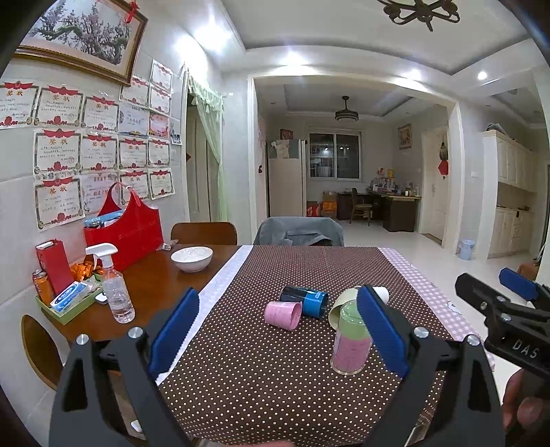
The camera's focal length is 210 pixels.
Which is the more distant of the spray bottle at (115, 289) and the grey jacket at (299, 232)?
The grey jacket
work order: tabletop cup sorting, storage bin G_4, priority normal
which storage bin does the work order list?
the work order lists storage bin G_4.
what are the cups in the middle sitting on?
a dark brown dotted table covering
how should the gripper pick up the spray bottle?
grip the body, avoid the trigger
Let me know the depth of the brown dotted cloth at (275, 378). Answer in feet.
1.0 feet
More than 0.9 feet between the camera and the pink cup at (284, 315)?
Yep
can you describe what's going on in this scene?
a gripper is reaching over a table in a bright, high-ceilinged home. a few cups and containers sit in the middle, with a spray bottle, a bowl and a bag off to the left. certificates cover the left wall, and another room opens up at the back.
